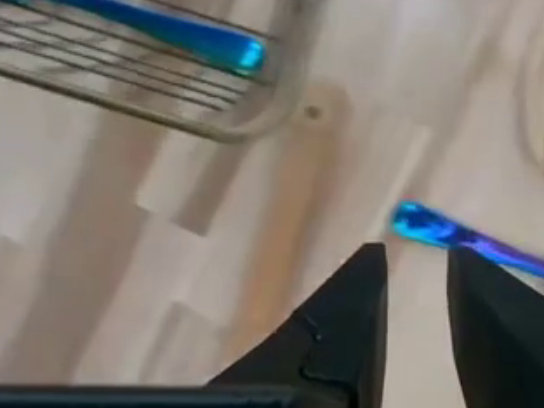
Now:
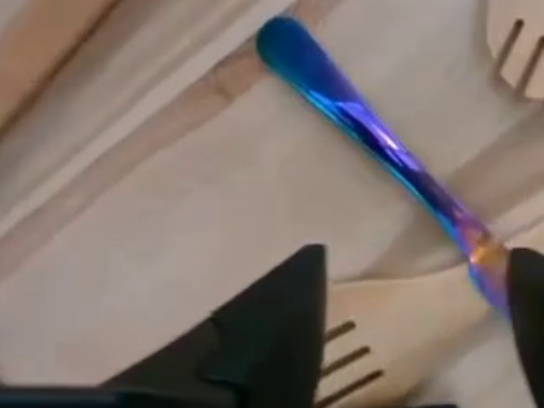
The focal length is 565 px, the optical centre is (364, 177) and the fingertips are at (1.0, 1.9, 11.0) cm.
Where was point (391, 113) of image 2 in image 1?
[494, 229]
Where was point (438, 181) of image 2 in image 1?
[539, 256]
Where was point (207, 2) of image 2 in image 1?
[350, 216]
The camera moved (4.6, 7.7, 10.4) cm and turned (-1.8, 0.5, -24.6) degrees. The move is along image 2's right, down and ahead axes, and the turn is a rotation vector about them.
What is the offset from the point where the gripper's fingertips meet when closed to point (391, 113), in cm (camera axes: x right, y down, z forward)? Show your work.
Match in image 1: (494, 229)
Lens distortion: small
Without the rotation = (494, 229) rotated by (1.8, -0.5, 24.6) degrees = (459, 260)
Disparity in y = 260 − 113 = 147 px
Pixels from centre = 260 − 177 = 83 px
Depth = (focal length × move down − pixels from centre × move ahead) ÷ disparity = (565 × 7.7 − 83 × 10.4) ÷ 147 = (4350.5 − 863.2) ÷ 147 = 3487.3 ÷ 147 = 23.7 cm
Right of the camera = (x − centre x) × depth ÷ focal length = (391 − 364) × 23.7 ÷ 565 = 1.1 cm
Down from the camera = (y − centre y) × depth ÷ focal length = (113 − 177) × 23.7 ÷ 565 = -2.7 cm
From the fingertips = (right, down, depth) − fingertips = (1.1, -2.7, 23.7) − (1.0, 1.9, 11.0) = (0.1, -4.6, 12.7) cm
Between the fingers? no
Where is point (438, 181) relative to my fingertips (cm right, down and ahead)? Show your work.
Match in image 1: (539, 256)
Lens distortion: small
Without the rotation = (539, 256) rotated by (1.8, -0.5, 24.6) degrees = (488, 302)
Disparity in y = 302 − 181 = 121 px
Pixels from centre = 302 − 177 = 125 px
Depth = (focal length × move down − pixels from centre × move ahead) ÷ disparity = (565 × 7.7 − 125 × 10.4) ÷ 121 = (4350.5 − 1300) ÷ 121 = 3050.5 ÷ 121 = 25.2 cm
Right of the camera = (x − centre x) × depth ÷ focal length = (438 − 364) × 25.2 ÷ 565 = 3.3 cm
Down from the camera = (y − centre y) × depth ÷ focal length = (181 − 177) × 25.2 ÷ 565 = 0.2 cm
From the fingertips = (right, down, depth) − fingertips = (3.3, 0.2, 25.2) − (1.0, 1.9, 11.0) = (2.3, -1.7, 14.2) cm
Between the fingers? no
